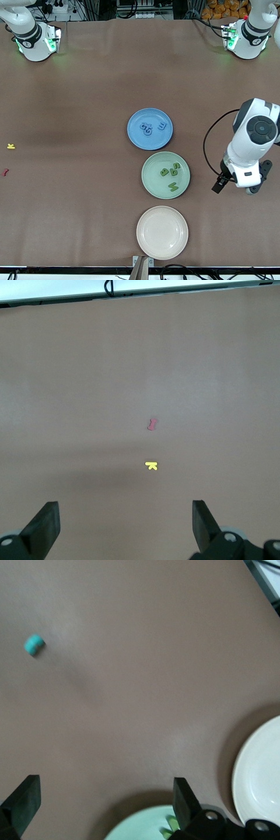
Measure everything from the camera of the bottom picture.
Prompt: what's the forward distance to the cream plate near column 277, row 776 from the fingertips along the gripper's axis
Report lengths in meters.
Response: Close to 0.157 m.

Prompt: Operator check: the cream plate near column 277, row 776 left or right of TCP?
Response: Should be right.

